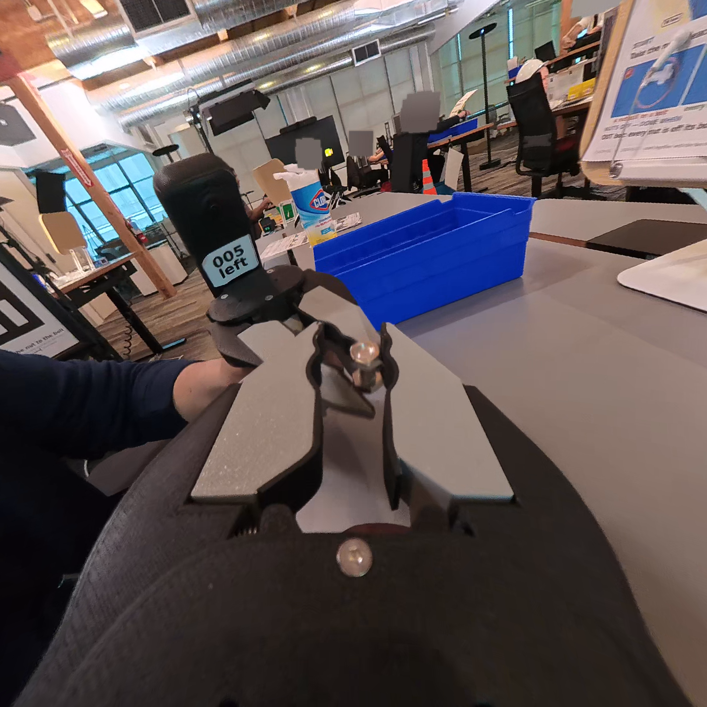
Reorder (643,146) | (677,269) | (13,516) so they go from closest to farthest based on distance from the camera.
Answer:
(13,516)
(643,146)
(677,269)

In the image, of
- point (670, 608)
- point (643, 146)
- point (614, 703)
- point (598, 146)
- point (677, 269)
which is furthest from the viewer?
point (677, 269)

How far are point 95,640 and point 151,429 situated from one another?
1.307 feet

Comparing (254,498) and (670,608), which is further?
(670,608)

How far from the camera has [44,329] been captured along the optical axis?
0.680 meters

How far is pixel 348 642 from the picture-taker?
0.134 feet

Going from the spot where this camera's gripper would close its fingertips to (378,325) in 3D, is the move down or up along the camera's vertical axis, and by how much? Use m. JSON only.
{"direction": "up", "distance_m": 0.026}

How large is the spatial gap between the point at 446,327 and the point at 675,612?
292mm

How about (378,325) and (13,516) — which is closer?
(13,516)

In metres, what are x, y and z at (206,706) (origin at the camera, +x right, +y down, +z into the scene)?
(-0.018, 0.043, 0.036)

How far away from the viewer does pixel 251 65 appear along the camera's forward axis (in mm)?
4899

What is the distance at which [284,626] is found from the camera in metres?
0.042

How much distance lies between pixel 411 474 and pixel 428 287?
1.195 feet

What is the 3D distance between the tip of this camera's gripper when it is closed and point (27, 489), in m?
0.328

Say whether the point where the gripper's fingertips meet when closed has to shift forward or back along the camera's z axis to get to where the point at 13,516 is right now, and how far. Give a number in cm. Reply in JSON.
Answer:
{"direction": "forward", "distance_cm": 8.6}

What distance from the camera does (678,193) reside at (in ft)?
5.804

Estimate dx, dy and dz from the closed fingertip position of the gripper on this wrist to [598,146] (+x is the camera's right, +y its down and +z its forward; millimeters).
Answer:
(252, -198, 151)

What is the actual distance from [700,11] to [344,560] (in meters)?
0.428

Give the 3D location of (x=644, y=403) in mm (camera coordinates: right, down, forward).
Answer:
(217, 38, 221)

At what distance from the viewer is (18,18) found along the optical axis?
306.6 cm

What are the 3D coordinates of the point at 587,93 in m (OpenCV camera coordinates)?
(1.778, -1.974, 2.254)

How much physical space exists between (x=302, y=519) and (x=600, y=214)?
661mm

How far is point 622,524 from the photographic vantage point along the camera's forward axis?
168 millimetres

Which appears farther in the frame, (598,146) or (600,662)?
(598,146)

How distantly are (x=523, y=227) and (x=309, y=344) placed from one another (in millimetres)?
388

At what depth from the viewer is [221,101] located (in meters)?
1.299

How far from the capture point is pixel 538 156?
7.770ft
